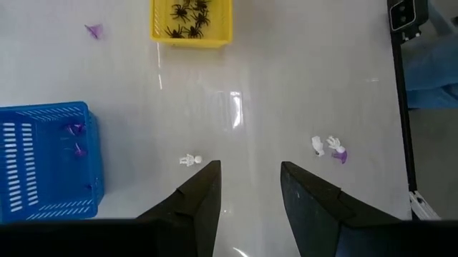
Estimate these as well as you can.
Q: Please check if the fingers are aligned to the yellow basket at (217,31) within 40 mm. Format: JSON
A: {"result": false}
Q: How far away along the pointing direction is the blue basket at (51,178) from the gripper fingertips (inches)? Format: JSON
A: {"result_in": 7.8}
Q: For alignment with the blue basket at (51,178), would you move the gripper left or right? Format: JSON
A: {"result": "left"}
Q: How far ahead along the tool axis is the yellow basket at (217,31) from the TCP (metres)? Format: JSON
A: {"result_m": 0.307}
